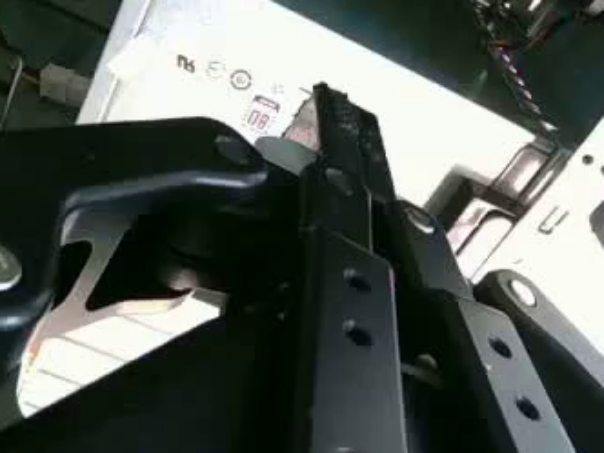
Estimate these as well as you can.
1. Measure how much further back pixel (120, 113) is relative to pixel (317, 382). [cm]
Looks like 15.1 centimeters.
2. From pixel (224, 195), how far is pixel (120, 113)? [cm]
Close to 12.7 centimeters.
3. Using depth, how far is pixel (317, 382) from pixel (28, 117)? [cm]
Just about 22.5 centimeters.
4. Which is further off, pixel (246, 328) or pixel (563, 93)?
Looks like pixel (563, 93).
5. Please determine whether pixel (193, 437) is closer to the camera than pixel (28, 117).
Yep
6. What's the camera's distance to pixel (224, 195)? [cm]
About 10.8 centimeters from the camera.
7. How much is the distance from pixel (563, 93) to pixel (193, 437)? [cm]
I get 22.0 centimeters.
